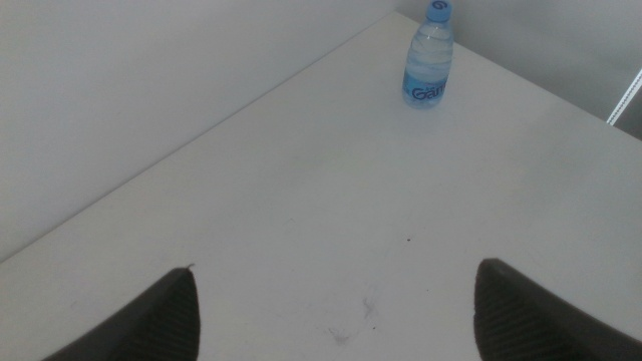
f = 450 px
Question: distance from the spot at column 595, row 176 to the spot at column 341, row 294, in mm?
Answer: About 379 mm

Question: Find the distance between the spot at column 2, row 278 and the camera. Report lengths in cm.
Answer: About 58.8 cm

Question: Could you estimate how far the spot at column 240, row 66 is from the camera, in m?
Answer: About 0.683 m

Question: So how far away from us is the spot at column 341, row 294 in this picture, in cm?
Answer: About 54.2 cm

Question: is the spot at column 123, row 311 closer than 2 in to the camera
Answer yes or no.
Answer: No

